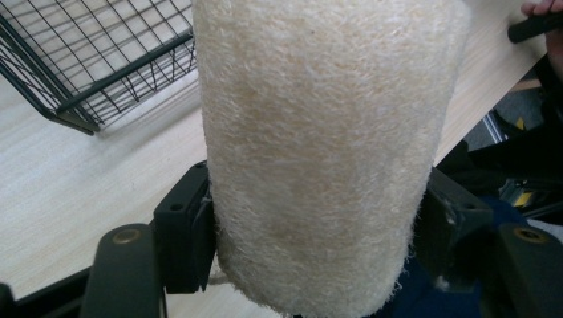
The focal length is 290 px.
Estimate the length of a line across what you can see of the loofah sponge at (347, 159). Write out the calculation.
Actual span ≈ 4.9 cm
Endpoints: (207, 159), (433, 159)
Apparent span = 433 − 207 = 226 px
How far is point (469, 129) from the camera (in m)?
0.32
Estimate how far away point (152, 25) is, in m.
0.20
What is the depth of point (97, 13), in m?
0.19
